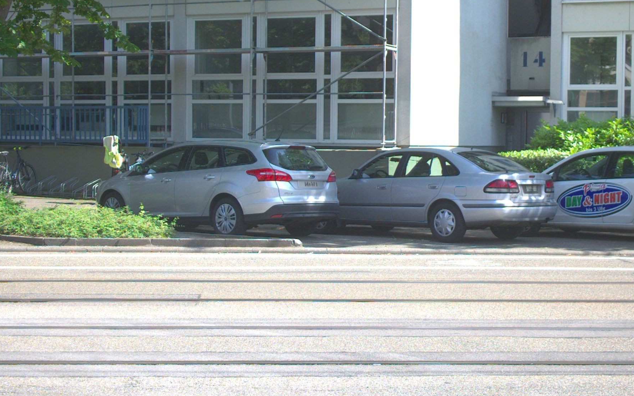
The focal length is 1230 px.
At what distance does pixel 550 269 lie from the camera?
14.4 meters

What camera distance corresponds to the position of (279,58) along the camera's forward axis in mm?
32286

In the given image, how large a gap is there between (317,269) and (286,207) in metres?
3.70

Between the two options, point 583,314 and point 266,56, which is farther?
point 266,56

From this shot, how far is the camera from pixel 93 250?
1647 centimetres

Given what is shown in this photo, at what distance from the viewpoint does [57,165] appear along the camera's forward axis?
28027 millimetres

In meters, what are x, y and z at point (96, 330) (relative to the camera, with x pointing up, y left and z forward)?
(-1.03, 1.72, 9.58)

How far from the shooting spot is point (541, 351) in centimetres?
882

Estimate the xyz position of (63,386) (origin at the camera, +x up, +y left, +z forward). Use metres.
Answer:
(-1.16, 1.57, 7.60)

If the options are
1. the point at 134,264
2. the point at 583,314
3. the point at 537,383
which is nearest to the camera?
the point at 537,383

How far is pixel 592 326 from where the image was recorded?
32.9 ft

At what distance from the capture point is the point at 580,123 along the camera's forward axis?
98.9 ft

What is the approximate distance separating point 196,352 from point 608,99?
2787 cm

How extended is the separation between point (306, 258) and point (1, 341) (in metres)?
7.01

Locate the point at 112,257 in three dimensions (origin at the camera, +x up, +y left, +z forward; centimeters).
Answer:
(-75, 260, 1563)

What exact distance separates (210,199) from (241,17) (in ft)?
33.5

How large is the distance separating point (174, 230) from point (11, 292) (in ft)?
18.4

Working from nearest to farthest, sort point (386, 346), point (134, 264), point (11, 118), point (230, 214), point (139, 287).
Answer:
point (386, 346), point (139, 287), point (134, 264), point (230, 214), point (11, 118)

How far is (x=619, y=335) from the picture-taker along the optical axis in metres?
9.65

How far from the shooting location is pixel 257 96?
2784cm

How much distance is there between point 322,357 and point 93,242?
28.7 ft

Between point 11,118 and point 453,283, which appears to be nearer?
point 453,283

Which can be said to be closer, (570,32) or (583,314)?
(583,314)
